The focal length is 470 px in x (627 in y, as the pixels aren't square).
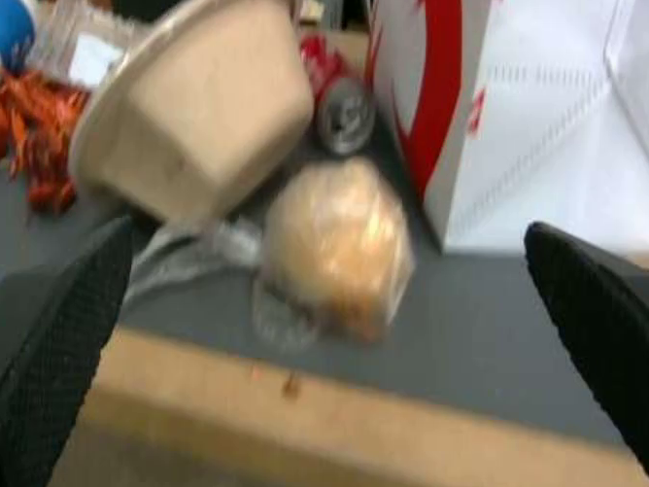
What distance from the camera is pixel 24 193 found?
0.34 metres

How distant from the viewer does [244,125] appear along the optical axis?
276 mm

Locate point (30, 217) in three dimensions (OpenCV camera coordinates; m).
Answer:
(-0.211, -0.014, 0.320)

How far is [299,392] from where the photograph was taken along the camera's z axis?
238 millimetres

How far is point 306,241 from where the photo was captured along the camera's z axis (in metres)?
0.25

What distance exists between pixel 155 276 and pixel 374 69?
294 millimetres

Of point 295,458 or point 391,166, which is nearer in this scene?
point 295,458

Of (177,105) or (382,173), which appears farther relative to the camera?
(382,173)

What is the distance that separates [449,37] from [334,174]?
12.0 centimetres

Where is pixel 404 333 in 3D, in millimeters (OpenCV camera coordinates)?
(45, 38, 275)

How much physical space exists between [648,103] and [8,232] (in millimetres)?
431

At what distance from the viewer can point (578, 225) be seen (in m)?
0.34

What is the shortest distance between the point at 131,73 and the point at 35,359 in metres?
0.19

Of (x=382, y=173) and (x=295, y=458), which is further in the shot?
(x=382, y=173)

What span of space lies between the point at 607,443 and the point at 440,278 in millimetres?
113

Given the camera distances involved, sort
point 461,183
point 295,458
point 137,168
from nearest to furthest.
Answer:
point 295,458, point 137,168, point 461,183

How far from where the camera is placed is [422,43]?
0.35m

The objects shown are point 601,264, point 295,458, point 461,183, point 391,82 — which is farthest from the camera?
point 391,82

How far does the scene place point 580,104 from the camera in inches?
12.21

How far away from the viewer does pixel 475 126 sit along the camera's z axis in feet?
0.99

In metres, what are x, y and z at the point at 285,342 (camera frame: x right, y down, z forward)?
(-0.022, 0.041, 0.260)

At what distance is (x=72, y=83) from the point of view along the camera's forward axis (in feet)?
1.35

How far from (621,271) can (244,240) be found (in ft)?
0.74
